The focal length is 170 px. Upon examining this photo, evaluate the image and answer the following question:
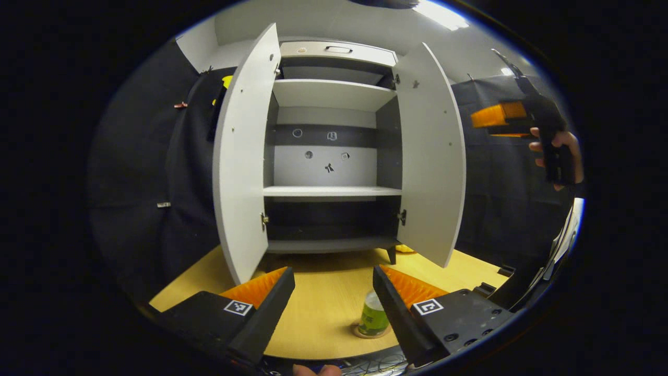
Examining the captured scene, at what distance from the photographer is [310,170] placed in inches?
30.19

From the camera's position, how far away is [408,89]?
438 mm

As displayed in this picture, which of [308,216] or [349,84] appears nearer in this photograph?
[349,84]

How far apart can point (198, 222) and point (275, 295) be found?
1.06m

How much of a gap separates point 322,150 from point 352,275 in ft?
2.04

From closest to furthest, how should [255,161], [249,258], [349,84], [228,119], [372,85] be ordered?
[228,119], [249,258], [255,161], [349,84], [372,85]

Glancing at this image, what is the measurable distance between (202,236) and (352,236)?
93.2cm

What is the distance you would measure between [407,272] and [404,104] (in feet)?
2.30

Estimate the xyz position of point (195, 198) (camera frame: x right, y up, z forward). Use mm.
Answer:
(-837, -51, 758)

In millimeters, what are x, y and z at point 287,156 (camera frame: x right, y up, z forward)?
(-211, 181, 739)

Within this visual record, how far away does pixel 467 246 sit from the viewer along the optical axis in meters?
0.97

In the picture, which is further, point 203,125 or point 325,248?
point 203,125

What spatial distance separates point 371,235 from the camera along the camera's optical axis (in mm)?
641

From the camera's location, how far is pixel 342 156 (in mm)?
787

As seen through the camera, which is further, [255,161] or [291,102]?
[291,102]

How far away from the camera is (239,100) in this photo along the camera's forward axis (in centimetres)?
24.0

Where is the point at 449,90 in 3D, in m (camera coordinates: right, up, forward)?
(0.291, 0.285, 0.265)

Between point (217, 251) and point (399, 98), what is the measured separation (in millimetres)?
1091

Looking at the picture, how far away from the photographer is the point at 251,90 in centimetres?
28.3

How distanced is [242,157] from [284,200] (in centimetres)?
43.0

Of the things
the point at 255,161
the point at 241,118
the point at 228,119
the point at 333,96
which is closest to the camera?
the point at 228,119

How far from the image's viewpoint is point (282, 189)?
1.822 ft

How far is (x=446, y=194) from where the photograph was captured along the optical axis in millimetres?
343
